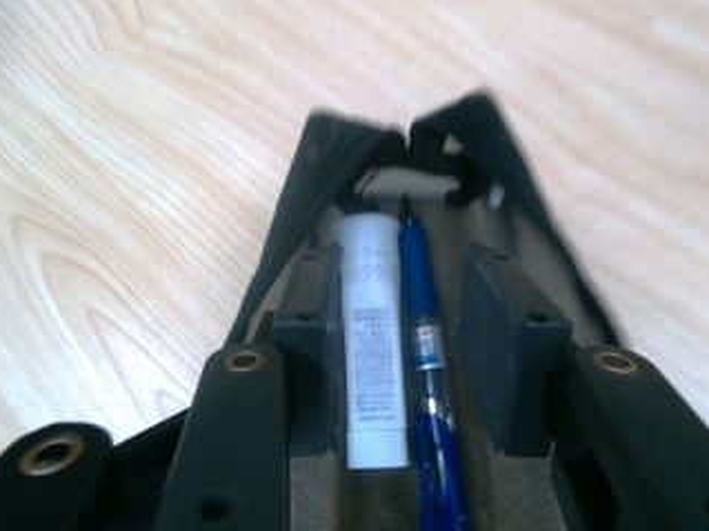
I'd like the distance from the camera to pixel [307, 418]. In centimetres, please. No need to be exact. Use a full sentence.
Pixel [307, 418] appears at a camera distance of 8 centimetres.

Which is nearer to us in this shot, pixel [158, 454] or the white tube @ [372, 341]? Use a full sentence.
When pixel [158, 454] and the white tube @ [372, 341] are compared by distance to the camera, the closer is pixel [158, 454].

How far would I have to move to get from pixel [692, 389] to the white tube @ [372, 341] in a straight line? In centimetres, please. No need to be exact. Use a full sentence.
Measured in 3D, the distance from pixel [692, 389] to the white tube @ [372, 341] is 12 centimetres.

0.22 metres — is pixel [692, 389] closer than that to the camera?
yes

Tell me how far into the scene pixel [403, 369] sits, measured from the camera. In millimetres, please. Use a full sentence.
The distance from the camera to pixel [403, 369] is 169 millimetres.

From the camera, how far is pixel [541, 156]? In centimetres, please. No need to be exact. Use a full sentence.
In this image, the depth of pixel [541, 156] is roughly 21 centimetres.

